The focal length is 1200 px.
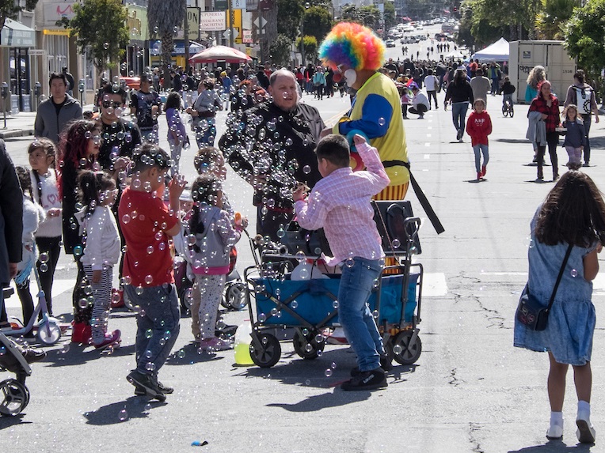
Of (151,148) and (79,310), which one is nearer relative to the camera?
(151,148)

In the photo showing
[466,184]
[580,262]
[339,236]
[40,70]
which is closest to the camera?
[580,262]

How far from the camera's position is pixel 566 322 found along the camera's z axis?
5.78m

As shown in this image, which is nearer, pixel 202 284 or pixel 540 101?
pixel 202 284

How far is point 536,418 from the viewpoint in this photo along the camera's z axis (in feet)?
20.7

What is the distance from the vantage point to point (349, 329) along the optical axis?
698 cm

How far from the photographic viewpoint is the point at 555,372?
19.0 feet

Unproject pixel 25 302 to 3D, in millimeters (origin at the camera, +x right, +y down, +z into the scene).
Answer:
(-2014, 553, 8748)

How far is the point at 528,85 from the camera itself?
25.5 metres

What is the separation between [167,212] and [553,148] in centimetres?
1392

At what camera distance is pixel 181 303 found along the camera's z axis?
32.2ft

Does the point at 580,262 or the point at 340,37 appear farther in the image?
the point at 340,37

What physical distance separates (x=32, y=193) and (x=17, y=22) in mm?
40037

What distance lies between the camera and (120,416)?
6.57 meters

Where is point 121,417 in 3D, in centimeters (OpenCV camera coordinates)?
(-98, 104, 653)

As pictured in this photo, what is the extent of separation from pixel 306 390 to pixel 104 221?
85.9 inches

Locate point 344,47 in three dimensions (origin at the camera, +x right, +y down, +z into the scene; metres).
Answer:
(0.28, -1.20, 8.01)

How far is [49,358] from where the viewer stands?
8277 mm

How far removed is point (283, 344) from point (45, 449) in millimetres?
2857

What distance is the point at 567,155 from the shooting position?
75.1 feet

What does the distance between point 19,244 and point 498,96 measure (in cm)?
5844

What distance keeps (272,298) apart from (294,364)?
21.3 inches

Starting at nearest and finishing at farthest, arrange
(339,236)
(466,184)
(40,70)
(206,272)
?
(339,236) → (206,272) → (466,184) → (40,70)
